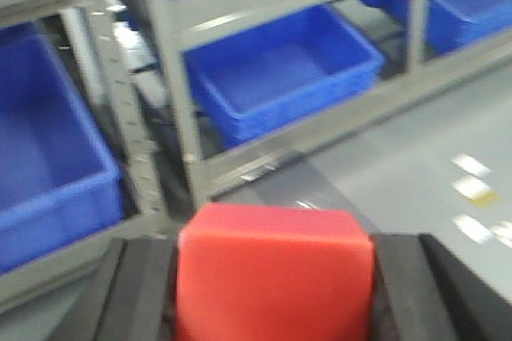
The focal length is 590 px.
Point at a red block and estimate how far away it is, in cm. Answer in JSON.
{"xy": [275, 282], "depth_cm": 10.1}
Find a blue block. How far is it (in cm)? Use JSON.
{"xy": [4, 175], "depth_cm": 126.1}
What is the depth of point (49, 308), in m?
1.281
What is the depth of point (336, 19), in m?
1.531
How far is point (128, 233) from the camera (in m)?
1.240
